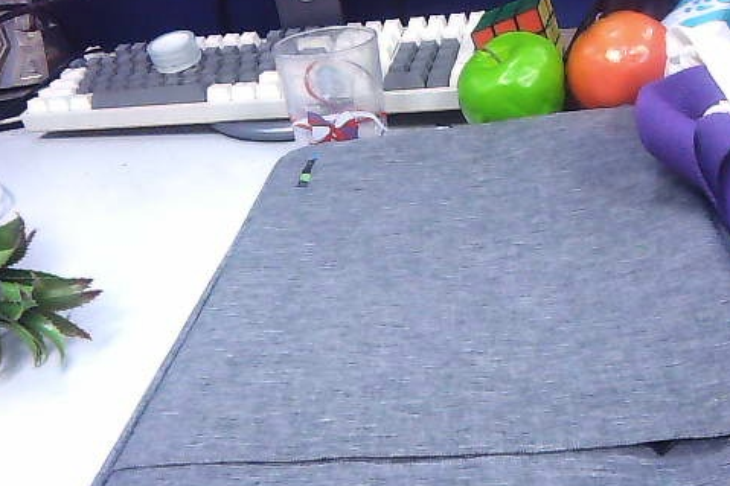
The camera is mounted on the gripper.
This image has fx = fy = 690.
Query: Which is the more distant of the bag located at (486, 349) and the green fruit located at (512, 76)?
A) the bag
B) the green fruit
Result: B
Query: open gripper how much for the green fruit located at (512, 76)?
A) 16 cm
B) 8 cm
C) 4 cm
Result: B
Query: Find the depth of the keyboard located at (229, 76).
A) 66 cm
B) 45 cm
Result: A
